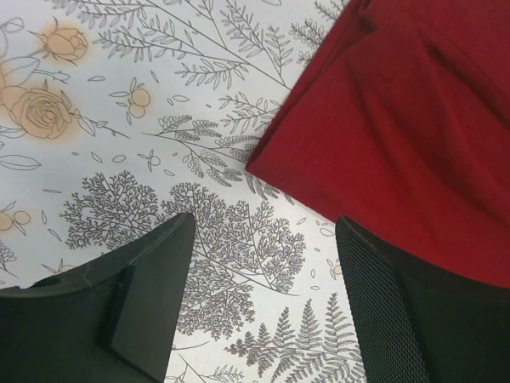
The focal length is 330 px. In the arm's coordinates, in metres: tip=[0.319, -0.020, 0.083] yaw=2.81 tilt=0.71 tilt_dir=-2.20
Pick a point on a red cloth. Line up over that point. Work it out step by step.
Red cloth: at (406, 132)
Where the gripper would land: (239, 189)
Error right in the image ≈ 0.112 m
Error up in the image ≈ 0.035 m
Image right, in the arm's axes = (cos(yaw), sin(yaw)) = (cos(2.81), sin(2.81)) = (-0.946, 0.326)
Image up, in the arm's axes = (-sin(yaw), cos(yaw)) = (-0.326, -0.946)
Move = error right × image right + error up × image up = 0.112 × (-0.946, 0.326) + 0.035 × (-0.326, -0.946) = (-0.117, 0.003) m
New position = tip + move = (0.319, -0.020) + (-0.117, 0.003) = (0.202, -0.017) m
Length of the move = √((-0.117)² + 0.003²) = 0.117 m
Lined up before the move (within 0.02 m)? 0.117 ≥ 0.02, so no
